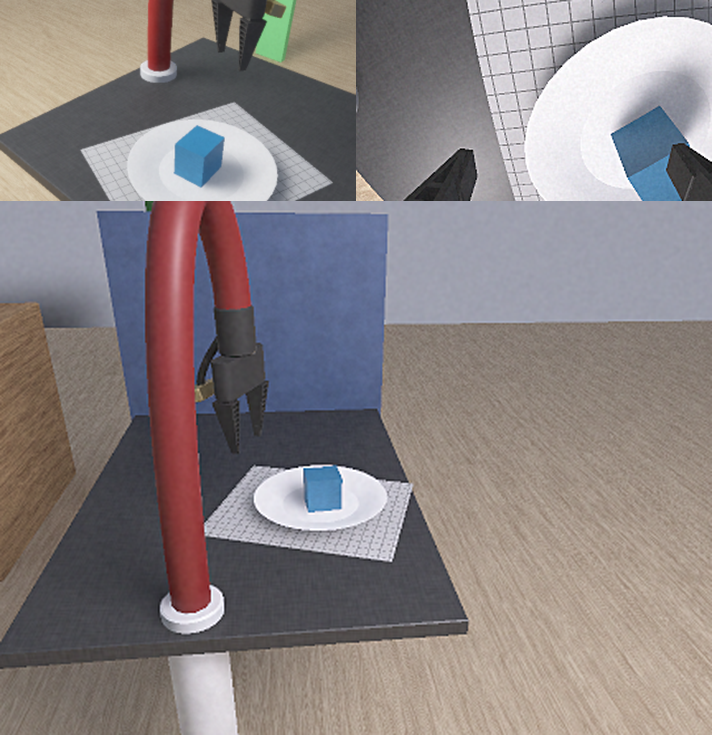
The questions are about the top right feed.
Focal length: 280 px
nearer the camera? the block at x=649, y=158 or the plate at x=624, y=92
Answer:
It's the block.
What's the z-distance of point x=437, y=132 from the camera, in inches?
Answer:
Estimated at 11.2 in.
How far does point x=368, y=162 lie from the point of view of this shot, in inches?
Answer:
Close to 12.3 in.
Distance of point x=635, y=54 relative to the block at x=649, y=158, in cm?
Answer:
roughly 9.0 cm
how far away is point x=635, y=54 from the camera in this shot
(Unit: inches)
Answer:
The camera is 9.0 in from point x=635, y=54.
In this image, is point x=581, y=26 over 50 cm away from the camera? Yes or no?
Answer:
no
